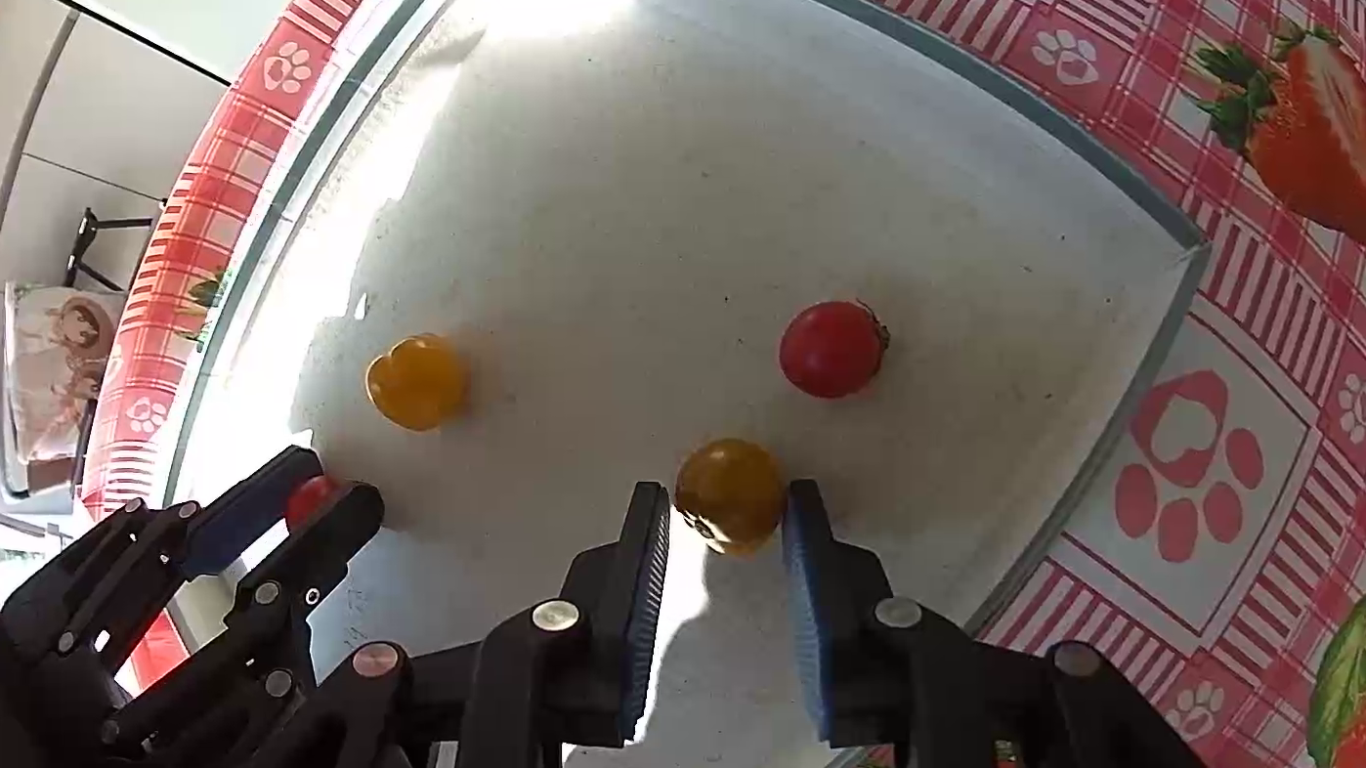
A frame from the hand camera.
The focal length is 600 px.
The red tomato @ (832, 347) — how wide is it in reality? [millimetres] 21 millimetres.
